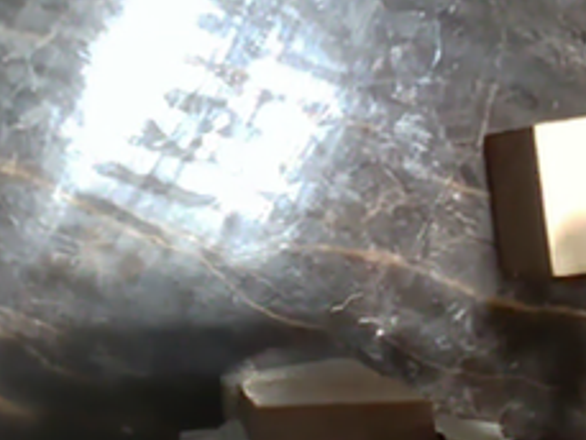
Query: How far is the spot at pixel 244,126 from me, looking through this camera? (Unit: millimetres)
Result: 257
Query: The spot at pixel 116,367 is how far from the camera? (Unit: millimetres)
Result: 253
Query: What's the camera depth reading for the spot at pixel 75,420? (Unit: millimetres)
Result: 252
Query: Estimate how far from the lens the spot at pixel 60,78 is. (Unit: millimetres)
Result: 251
